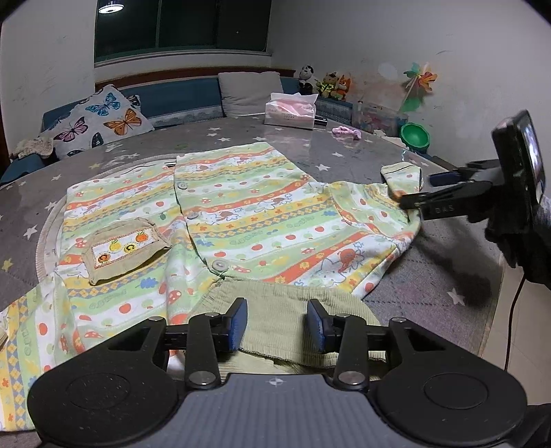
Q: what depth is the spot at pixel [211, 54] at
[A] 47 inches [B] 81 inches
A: [B] 81 inches
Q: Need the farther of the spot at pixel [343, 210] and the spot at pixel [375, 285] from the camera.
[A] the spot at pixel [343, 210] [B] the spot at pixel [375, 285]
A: [A] the spot at pixel [343, 210]
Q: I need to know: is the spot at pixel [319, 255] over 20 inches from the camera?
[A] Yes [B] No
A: [B] No
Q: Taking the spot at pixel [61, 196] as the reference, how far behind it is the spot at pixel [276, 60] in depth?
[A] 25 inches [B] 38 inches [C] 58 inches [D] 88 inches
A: [D] 88 inches
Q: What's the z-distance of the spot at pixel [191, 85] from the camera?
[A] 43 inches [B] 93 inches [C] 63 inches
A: [C] 63 inches
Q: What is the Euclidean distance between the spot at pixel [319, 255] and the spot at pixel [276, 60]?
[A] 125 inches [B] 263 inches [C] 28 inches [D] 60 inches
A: [A] 125 inches
